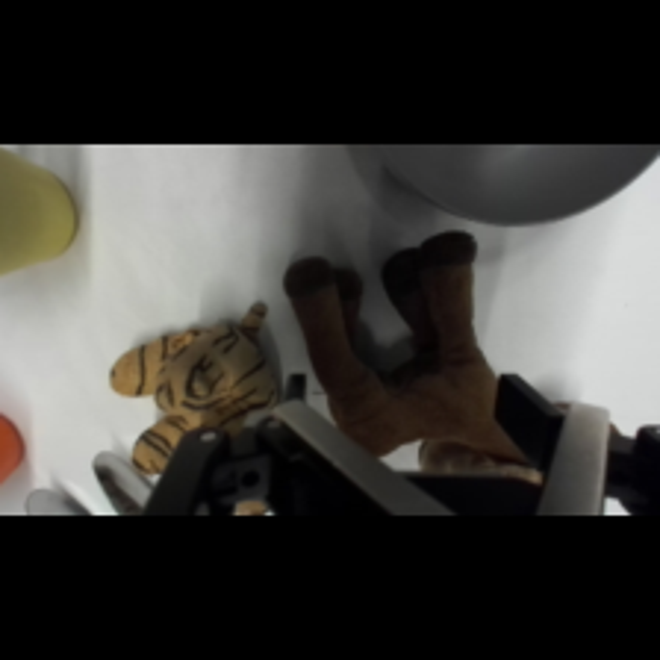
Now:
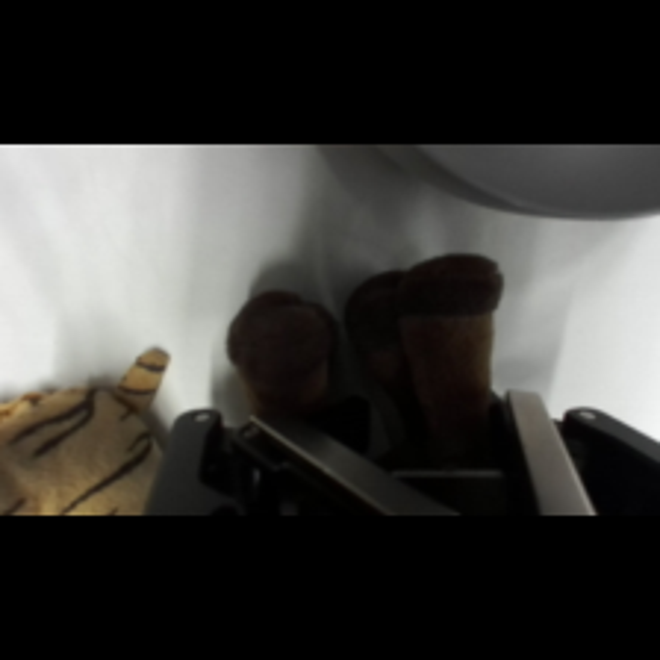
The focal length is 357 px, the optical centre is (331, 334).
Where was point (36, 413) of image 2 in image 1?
[213, 335]
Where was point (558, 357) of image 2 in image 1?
[518, 309]
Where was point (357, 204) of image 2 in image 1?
[386, 210]
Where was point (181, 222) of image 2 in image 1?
[276, 223]
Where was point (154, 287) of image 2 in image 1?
[259, 264]
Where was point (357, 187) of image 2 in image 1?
[386, 198]
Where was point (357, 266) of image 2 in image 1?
[385, 250]
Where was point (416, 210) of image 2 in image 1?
[424, 213]
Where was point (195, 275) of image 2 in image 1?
[284, 256]
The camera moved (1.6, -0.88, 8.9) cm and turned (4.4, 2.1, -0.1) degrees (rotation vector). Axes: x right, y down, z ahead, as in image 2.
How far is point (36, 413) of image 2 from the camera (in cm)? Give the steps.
Same point in image 1: (213, 335)
Lens distortion: small
Without the rotation = (213, 335) rotated by (-4.4, -2.1, 0.1) degrees = (198, 362)
Parallax in x = 198 - 36 = 162 px
Pixels from centre = 198 - 331 = -133 px
Depth = (focal length · move right - pixels from centre · move ahead) / parallax = (357 · 1.6 - (-133) · 8.9) / 162 = (571.2 - (-1183.7)) / 162 = 1754.9 / 162 = 10.8 cm
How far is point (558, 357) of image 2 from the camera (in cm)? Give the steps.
Same point in image 1: (518, 309)
Lens distortion: small
Without the rotation = (518, 309) rotated by (-4.4, -2.1, 0.1) degrees = (501, 337)
Parallax in x = 501 - 558 = -57 px
Pixels from centre = 501 - 331 = 170 px
Depth = (focal length · move right - pixels from centre · move ahead) / parallax = (357 · 1.6 - 170 · 8.9) / (-57) = (571.2 - 1513) / (-57) = -941.8 / (-57) = 16.5 cm
